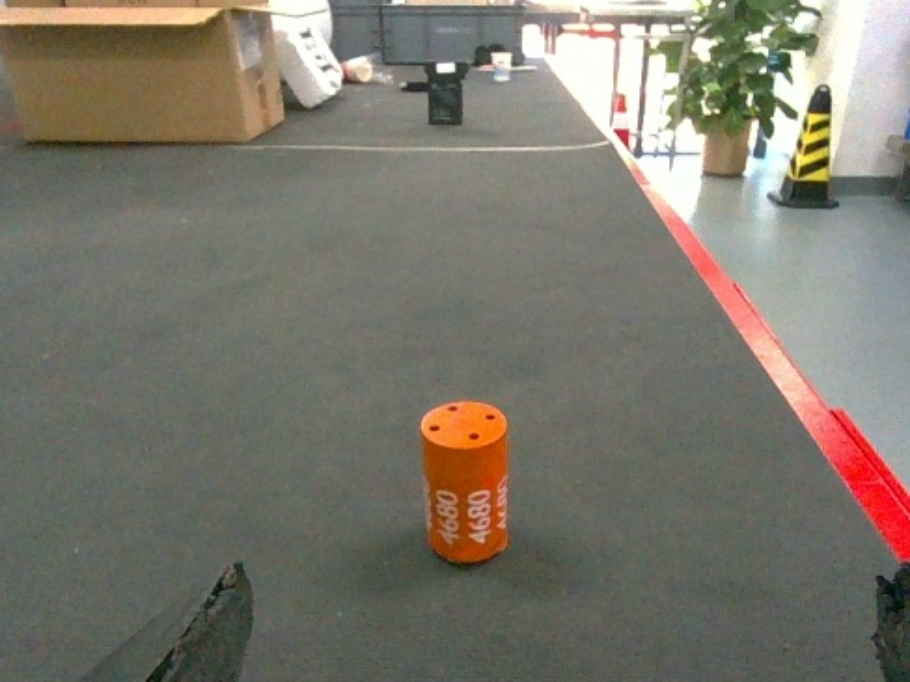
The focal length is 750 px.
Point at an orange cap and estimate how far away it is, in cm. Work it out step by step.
Position in the image: (467, 481)
Edge pixels: (464, 401), (464, 563)
Span in pixels = 563 - 401 = 162 px
Real span ≈ 8.7 cm
Distance = focal length * real span / span in pixels = 750 * 8.7 / 162 = 40.3 cm
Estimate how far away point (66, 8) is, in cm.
134.0
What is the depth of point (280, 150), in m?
1.422
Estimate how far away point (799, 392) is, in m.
0.577
